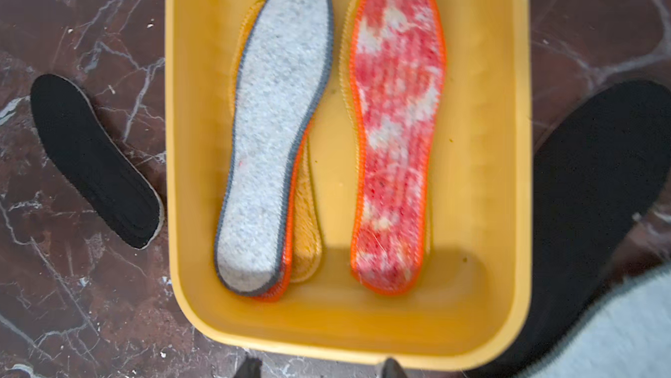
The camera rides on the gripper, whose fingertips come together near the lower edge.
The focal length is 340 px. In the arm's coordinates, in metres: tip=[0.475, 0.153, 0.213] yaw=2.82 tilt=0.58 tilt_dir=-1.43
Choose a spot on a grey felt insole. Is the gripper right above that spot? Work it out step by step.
Grey felt insole: at (285, 60)
Spot straight below the gripper: (381, 261)
Offset right in the picture ≈ -0.077 m
Offset up in the picture ≈ 0.152 m
Picture right, in the arm's axes = (cos(yaw), sin(yaw)) = (cos(2.82), sin(2.82)) = (-0.949, 0.316)
Picture up, in the arm's axes = (-sin(yaw), cos(yaw)) = (-0.316, -0.949)
Move = offset right * picture right + offset up * picture up = -0.077 * (-0.949, 0.316) + 0.152 * (-0.316, -0.949) = (0.025, -0.169) m
New position = tip + move = (0.475, 0.153) + (0.025, -0.169) = (0.500, -0.016) m
Distance to move = sqrt(0.025^2 + (-0.169)^2) = 0.171 m
Lined up (within 0.02 m)? 0.171 >= 0.02, so no
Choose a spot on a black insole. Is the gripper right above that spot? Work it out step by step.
Black insole: at (83, 152)
Spot straight below the gripper: (381, 261)
Offset right in the picture ≈ -0.322 m
Offset up in the picture ≈ 0.091 m
Picture right, in the arm's axes = (cos(yaw), sin(yaw)) = (cos(2.82), sin(2.82)) = (-0.949, 0.316)
Picture up, in the arm's axes = (-sin(yaw), cos(yaw)) = (-0.316, -0.949)
Move = offset right * picture right + offset up * picture up = -0.322 * (-0.949, 0.316) + 0.091 * (-0.316, -0.949) = (0.277, -0.188) m
New position = tip + move = (0.475, 0.153) + (0.277, -0.188) = (0.752, -0.035) m
Distance to move = sqrt(0.277^2 + (-0.188)^2) = 0.335 m
Lined up (within 0.02 m)? 0.335 >= 0.02, so no
